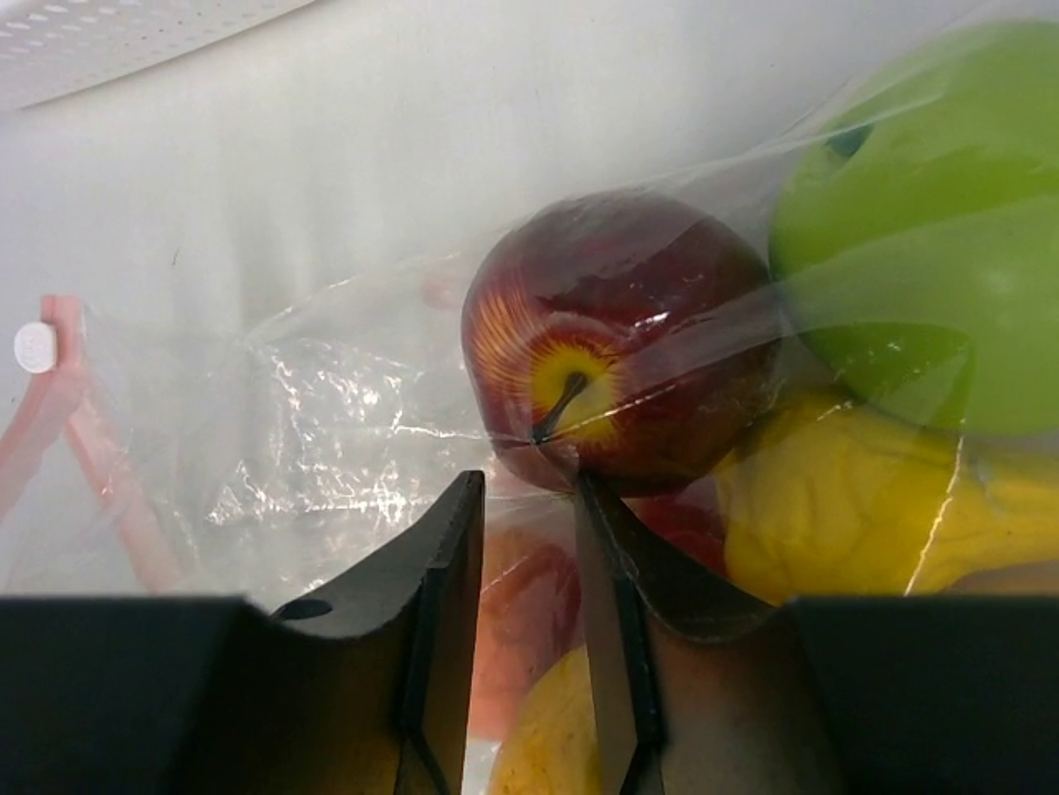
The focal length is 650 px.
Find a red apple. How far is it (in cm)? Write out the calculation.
Location: (622, 313)
Opposite edges: (464, 343), (776, 343)
Size in the image = 776 - 464 = 312 px
True size ≈ 6.9 cm
Depth = focal length * true size / size in the image = 650 * 6.9 / 312 = 14.4 cm
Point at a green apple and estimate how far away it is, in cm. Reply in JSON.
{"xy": [914, 240], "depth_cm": 12.7}
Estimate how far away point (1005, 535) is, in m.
0.124
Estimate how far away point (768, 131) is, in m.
0.195
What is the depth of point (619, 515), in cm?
11.4
